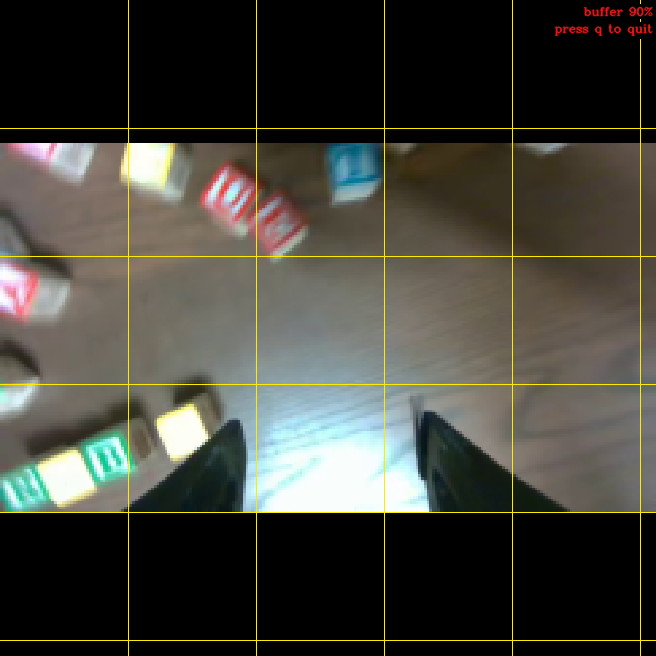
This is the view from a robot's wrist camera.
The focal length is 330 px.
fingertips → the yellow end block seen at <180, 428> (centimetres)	16.5
